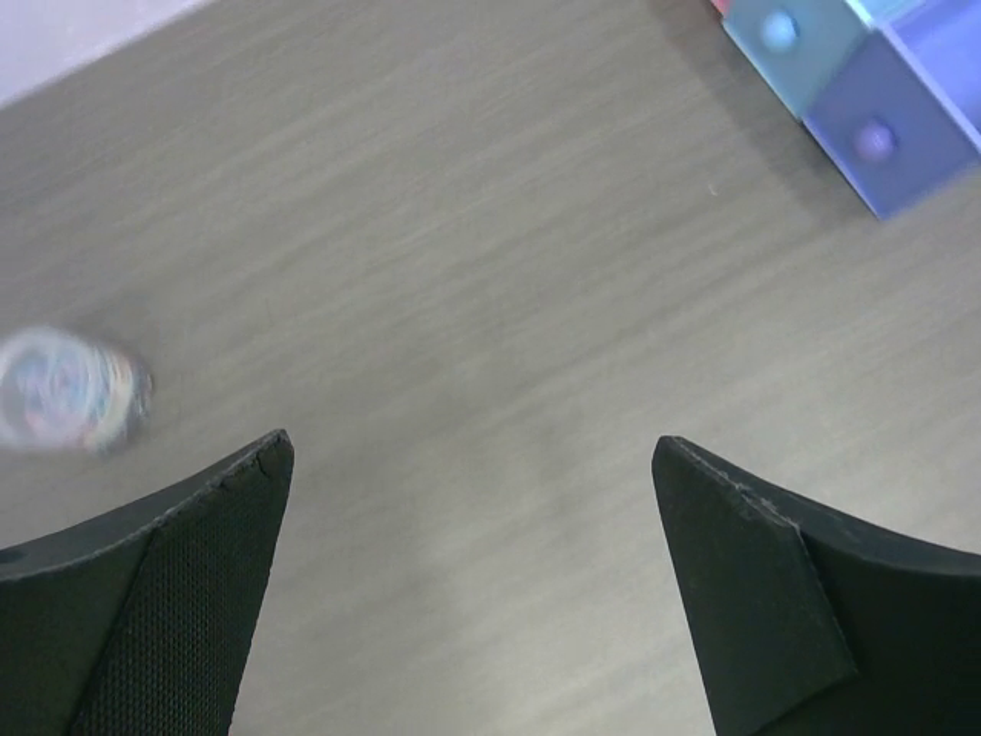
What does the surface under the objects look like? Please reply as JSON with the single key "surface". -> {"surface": "greyish with a streaky, wood-like grain"}
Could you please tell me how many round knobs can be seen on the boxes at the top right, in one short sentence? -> Two round knobs can be seen.
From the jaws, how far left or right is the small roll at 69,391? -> Maybe 21 centimetres left.
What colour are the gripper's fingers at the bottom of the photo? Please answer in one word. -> Black
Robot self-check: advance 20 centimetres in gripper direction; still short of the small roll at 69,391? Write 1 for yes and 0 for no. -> 0
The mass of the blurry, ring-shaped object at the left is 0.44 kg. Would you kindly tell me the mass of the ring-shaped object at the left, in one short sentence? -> Its mass is 0.44 kg.
